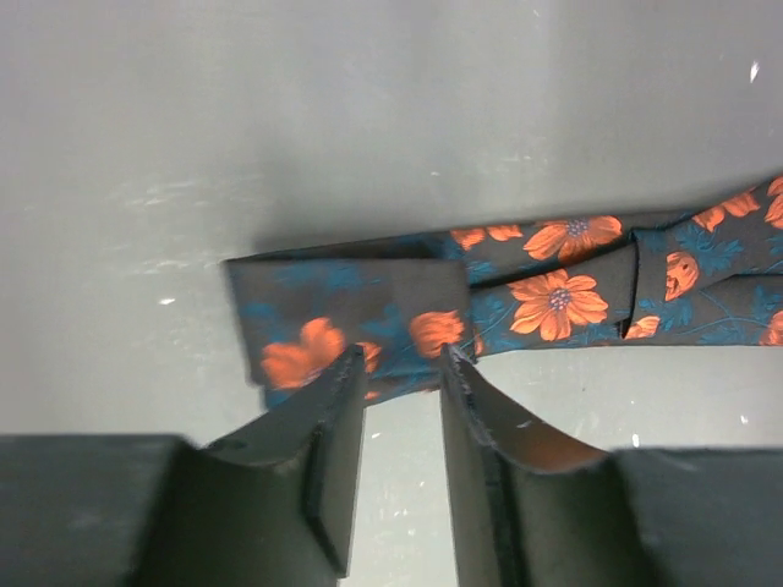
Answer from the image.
Q: In this picture, the fabric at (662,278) is left of the gripper or right?
A: right
Q: depth of the fabric
In inches, please.
A: 8.2in
